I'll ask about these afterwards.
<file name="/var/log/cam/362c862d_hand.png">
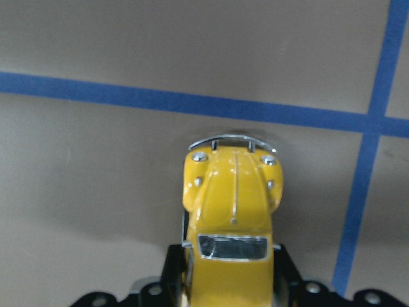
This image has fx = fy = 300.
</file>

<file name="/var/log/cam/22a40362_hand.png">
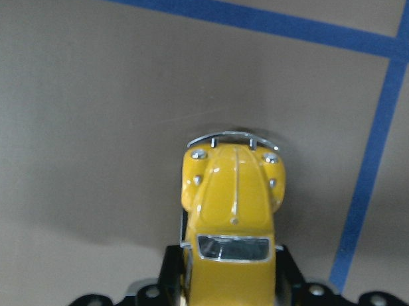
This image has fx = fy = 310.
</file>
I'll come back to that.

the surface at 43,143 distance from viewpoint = 0.15 metres
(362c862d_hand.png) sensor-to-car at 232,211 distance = 0.13 metres
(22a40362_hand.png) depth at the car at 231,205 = 0.13 metres
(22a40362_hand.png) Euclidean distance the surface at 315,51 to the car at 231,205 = 0.09 metres
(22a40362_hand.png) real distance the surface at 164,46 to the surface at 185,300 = 0.11 metres
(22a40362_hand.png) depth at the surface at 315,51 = 0.15 metres
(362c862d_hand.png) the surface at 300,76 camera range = 0.15 metres
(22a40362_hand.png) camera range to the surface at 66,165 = 0.15 metres
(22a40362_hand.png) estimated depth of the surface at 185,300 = 0.13 metres
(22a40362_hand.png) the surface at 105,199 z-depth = 0.16 metres
